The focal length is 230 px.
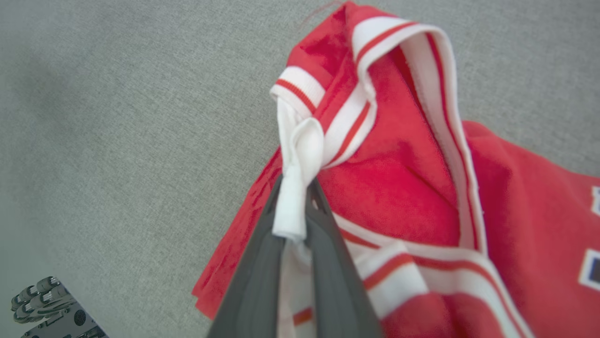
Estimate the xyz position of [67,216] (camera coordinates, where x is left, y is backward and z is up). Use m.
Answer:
(0.168, -0.159, -0.037)

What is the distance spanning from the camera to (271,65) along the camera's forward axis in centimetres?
15.7

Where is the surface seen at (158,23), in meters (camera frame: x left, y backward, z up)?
(0.113, -0.180, 0.115)

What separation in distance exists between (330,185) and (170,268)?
112 mm

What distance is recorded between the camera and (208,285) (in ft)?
0.436

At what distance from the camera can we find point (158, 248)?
14.4cm

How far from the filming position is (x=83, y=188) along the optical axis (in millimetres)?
160

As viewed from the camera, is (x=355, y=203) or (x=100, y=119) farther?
(x=100, y=119)

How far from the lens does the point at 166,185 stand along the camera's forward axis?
0.491 ft

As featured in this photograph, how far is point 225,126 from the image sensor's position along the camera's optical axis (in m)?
0.151

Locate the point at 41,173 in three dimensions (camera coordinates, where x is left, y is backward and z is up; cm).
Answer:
(20.1, -16.9, -0.6)

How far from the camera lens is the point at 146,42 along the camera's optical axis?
177mm

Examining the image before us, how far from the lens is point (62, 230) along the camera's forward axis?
158 mm

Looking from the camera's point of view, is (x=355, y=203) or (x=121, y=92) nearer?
(x=355, y=203)

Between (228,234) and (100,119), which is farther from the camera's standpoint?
(100,119)

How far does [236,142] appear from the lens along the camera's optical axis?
5.80 inches

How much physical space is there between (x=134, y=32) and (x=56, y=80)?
81 millimetres

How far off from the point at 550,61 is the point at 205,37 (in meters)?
0.238

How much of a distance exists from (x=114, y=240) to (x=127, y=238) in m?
0.010

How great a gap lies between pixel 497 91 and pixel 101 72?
28.5cm

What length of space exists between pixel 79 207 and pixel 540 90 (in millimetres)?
316
